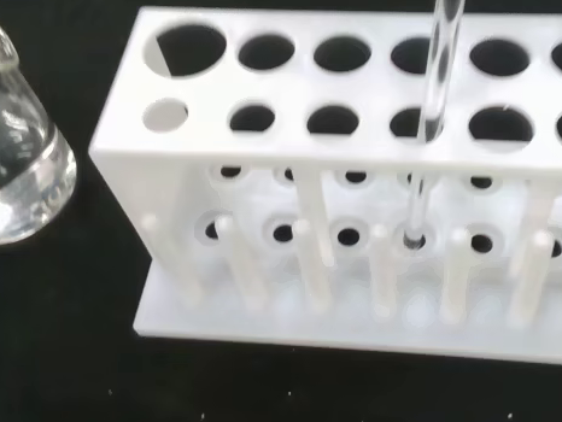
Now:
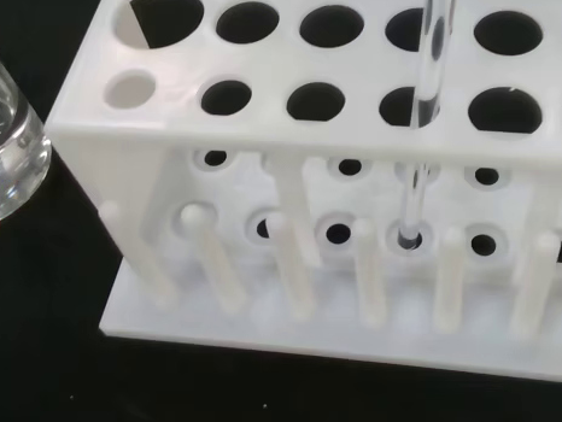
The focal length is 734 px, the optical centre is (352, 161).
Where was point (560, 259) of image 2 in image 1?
[553, 255]
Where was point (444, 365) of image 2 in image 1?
[450, 353]
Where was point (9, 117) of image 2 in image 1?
[39, 139]
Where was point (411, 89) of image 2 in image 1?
[418, 109]
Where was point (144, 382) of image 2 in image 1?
[178, 377]
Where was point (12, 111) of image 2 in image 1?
[42, 134]
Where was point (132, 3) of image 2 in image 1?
[158, 36]
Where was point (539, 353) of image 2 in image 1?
[535, 340]
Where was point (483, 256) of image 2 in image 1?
[481, 253]
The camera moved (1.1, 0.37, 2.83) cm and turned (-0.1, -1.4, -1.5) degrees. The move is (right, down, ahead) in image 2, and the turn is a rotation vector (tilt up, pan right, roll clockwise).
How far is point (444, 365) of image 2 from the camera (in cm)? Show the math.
In image 1: (450, 353)
Lens distortion: small
Without the rotation = (450, 353) rotated by (0.1, 1.4, 1.5) degrees = (463, 355)
Parallax in x = 463 − 444 = 19 px
Pixels from centre = 463 − 352 = 111 px
Depth = (focal length × move right − pixels from centre × move ahead) ÷ parallax = (734 × 1.1 − 111 × 2.83) ÷ 19 = (807.4 − 314.13) ÷ 19 = 493.27 ÷ 19 = 26.0 cm
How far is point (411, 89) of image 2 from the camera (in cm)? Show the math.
In image 1: (418, 109)
Lens distortion: small
Without the rotation = (418, 109) rotated by (0.1, 1.4, 1.5) degrees = (437, 110)
Parallax in x = 437 − 411 = 26 px
Pixels from centre = 437 − 352 = 85 px
Depth = (focal length × move right − pixels from centre × move ahead) ÷ parallax = (734 × 1.1 − 85 × 2.83) ÷ 26 = (807.4 − 240.55) ÷ 26 = 566.85 ÷ 26 = 21.8 cm
